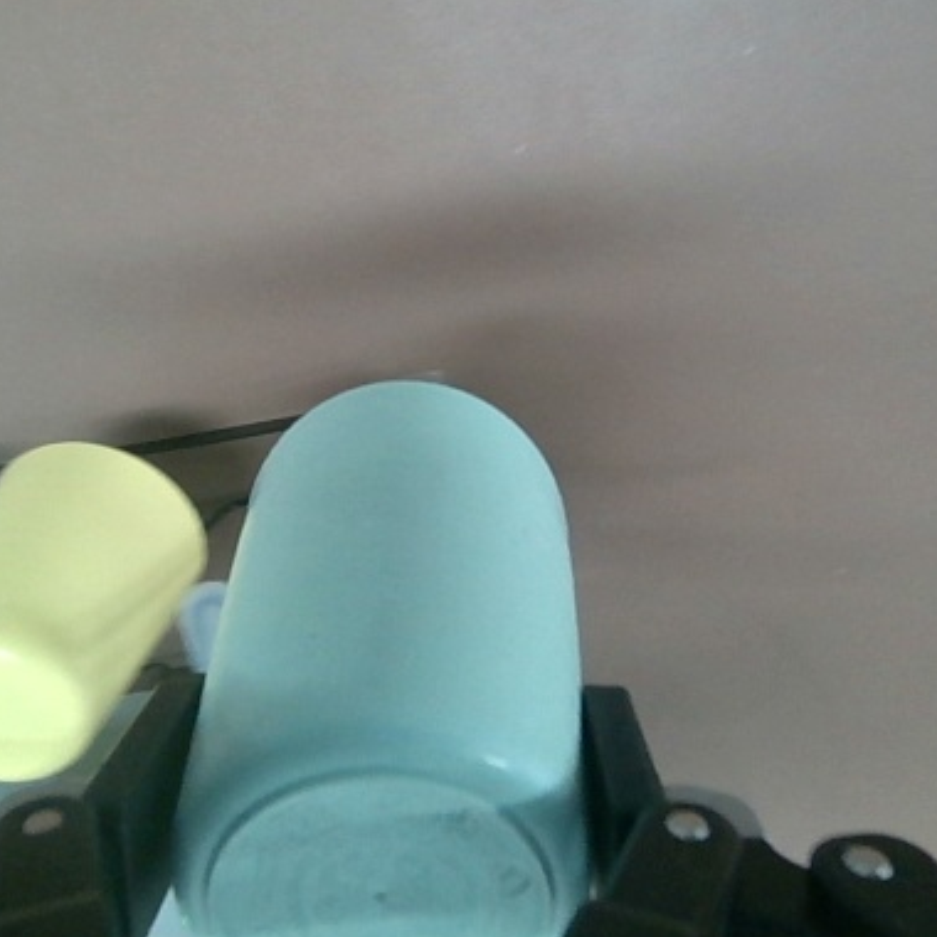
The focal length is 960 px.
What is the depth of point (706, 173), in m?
0.36
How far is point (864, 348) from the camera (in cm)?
37.4
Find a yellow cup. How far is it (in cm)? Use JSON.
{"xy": [65, 583], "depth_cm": 28.1}
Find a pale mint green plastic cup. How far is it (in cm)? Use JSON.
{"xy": [383, 812], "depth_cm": 12.7}
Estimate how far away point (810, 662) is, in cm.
41.5
